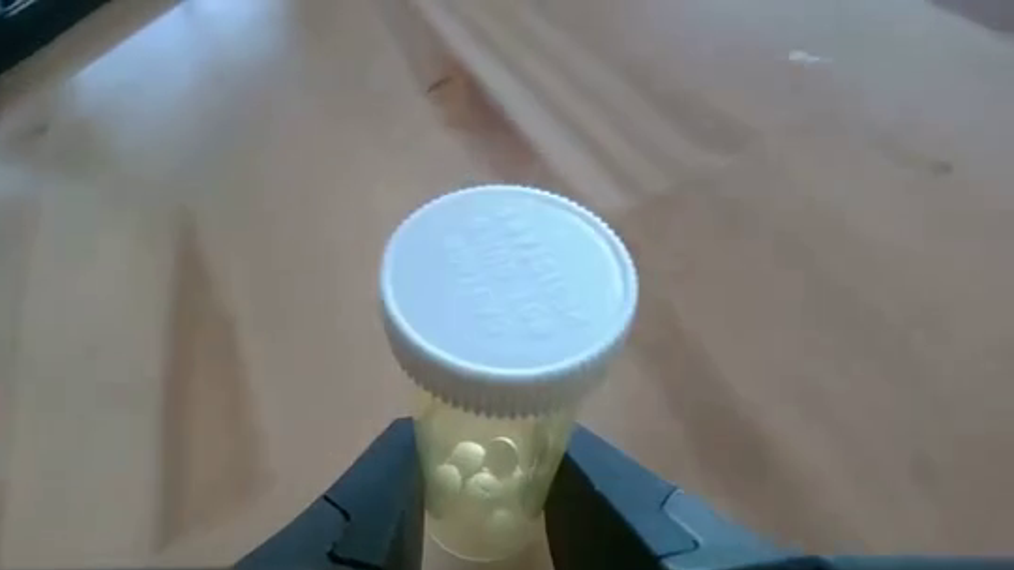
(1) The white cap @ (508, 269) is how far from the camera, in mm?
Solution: Around 61 mm.
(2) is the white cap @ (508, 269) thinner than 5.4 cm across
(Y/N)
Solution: Y
